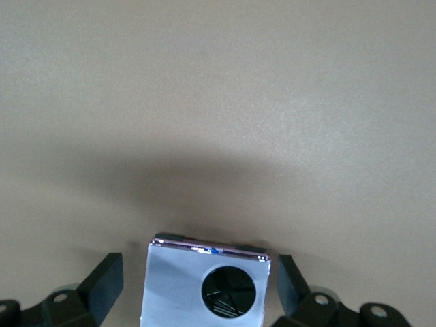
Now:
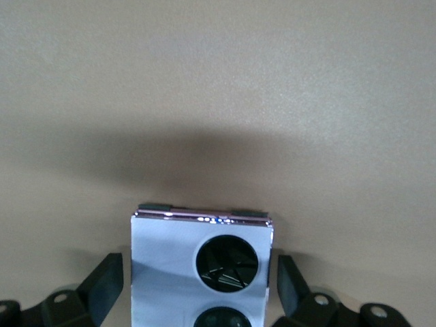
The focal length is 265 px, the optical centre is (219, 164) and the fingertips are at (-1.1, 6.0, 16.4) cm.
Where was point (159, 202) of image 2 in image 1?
[172, 232]
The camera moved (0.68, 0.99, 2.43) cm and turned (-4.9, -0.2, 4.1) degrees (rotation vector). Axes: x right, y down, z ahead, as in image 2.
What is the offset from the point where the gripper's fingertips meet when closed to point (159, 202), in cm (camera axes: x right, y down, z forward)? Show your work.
Same point in image 1: (172, 232)
Lens distortion: small
With the camera's turn undone = (172, 232) rotated by (4.9, 0.2, -4.1) degrees = (178, 211)
Parallax in x = 178 - 159 = 19 px
Pixels from centre = 178 - 219 = -41 px
Depth = (focal length * move right - pixels from centre * move ahead) / parallax = (265 * 0.68 - (-41) * 2.43) / 19 = (180.2 - (-99.63)) / 19 = 279.83 / 19 = 14.7 cm
Right of the camera = (x - centre x) * depth / focal length = (159 - 219) * 14.7 / 265 = -3.3 cm
Down from the camera = (y - centre y) * depth / focal length = (202 - 164) * 14.7 / 265 = 2.1 cm
Offset = (right, down, depth) - fingertips = (-3.3, 2.1, 14.7) - (-1.1, 6.0, 16.4) = (-2.2, -3.9, -1.7) cm
Between the fingers? no
